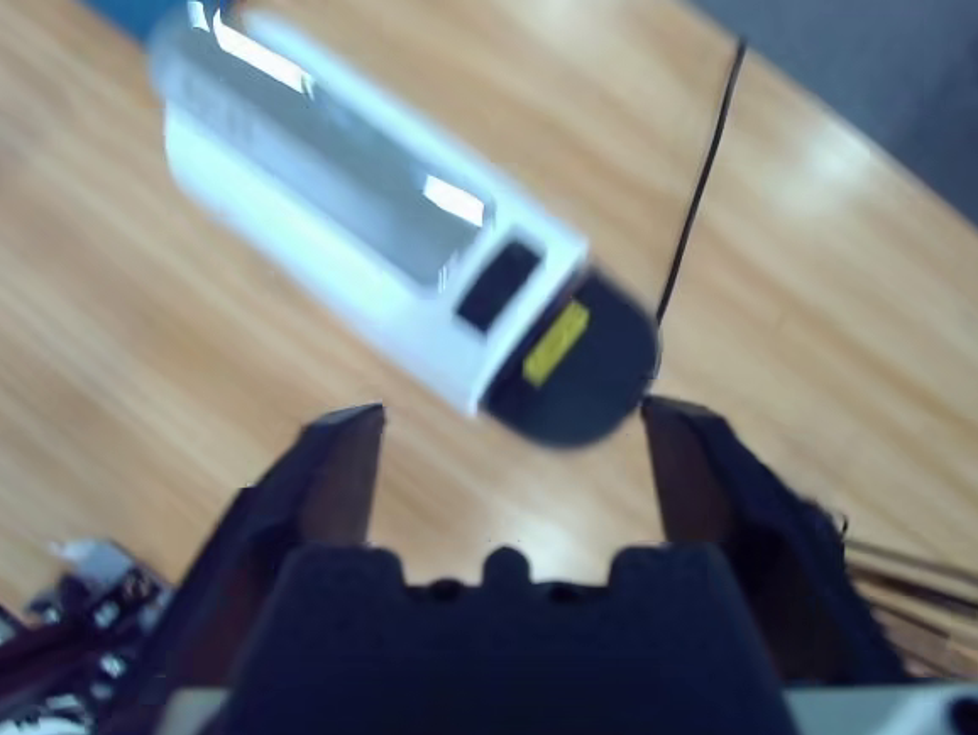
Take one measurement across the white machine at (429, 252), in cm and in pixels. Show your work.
Real size ~ 28.1 cm
Edges: (153, 38), (630, 409)
Size in the image = sqrt((630 - 153)**2 + (409 - 38)**2) = 604 px
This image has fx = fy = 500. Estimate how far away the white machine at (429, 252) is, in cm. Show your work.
Depth = focal length * real size / size in the image = 500 * 28.1 / 604 = 23.3 cm
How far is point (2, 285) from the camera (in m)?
0.424
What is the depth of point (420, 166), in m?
0.223
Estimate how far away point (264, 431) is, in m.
0.429
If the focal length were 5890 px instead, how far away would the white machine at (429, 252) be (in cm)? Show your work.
Depth = focal length * real size / size in the image = 5890 * 28.1 / 604 = 274.0 cm
